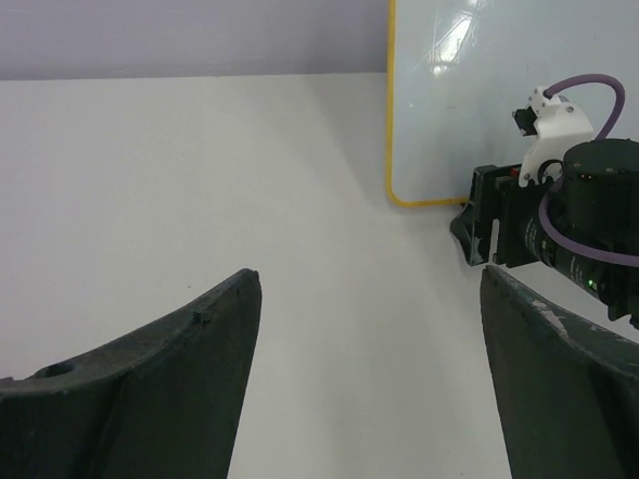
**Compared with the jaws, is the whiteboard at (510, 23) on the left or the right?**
Hmm, right.

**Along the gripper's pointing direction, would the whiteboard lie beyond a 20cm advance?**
Yes

